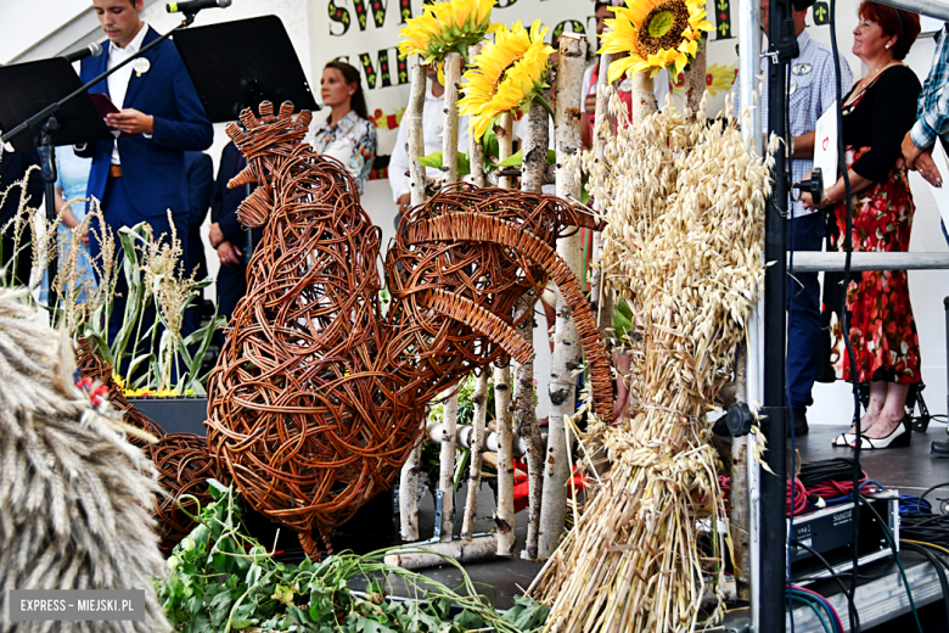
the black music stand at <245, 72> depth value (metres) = 4.10
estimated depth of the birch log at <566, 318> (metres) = 2.96
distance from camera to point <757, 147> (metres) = 2.51
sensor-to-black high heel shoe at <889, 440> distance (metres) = 4.68
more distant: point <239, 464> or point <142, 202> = point <142, 202>
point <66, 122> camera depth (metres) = 4.86
